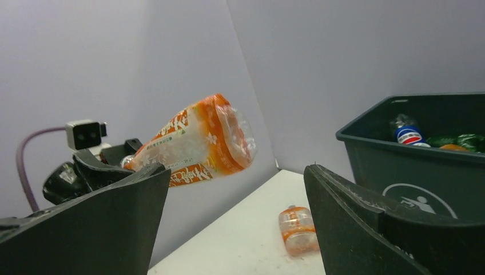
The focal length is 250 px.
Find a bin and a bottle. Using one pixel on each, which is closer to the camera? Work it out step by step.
Bin: pixel (432, 177), depth ~ 42.0 cm
Bottle: pixel (297, 227), depth ~ 71.5 cm
Comparison: 42.0 < 71.5
Closer to the camera: bin
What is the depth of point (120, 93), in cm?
76.8
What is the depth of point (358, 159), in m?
0.534
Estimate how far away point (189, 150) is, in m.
0.265
